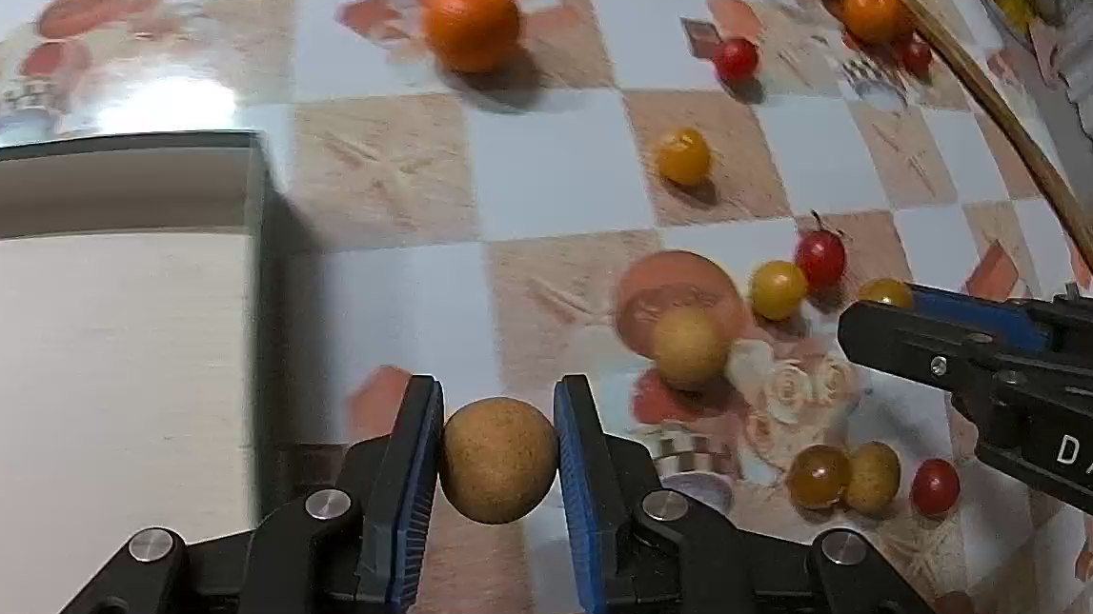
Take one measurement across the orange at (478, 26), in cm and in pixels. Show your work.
Actual size ≈ 3.7 cm
Edges: (422, 26), (520, 26)
Size in the image = 520 - 422 = 98 px
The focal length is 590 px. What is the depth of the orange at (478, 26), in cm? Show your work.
Depth = focal length * actual size / size in the image = 590 * 3.7 / 98 = 22.3 cm
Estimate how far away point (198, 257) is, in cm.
18.2
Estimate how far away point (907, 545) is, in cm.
17.6
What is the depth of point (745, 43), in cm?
23.6
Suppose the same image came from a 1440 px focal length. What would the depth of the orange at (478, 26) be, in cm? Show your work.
Depth = focal length * actual size / size in the image = 1440 * 3.7 / 98 = 54.4 cm
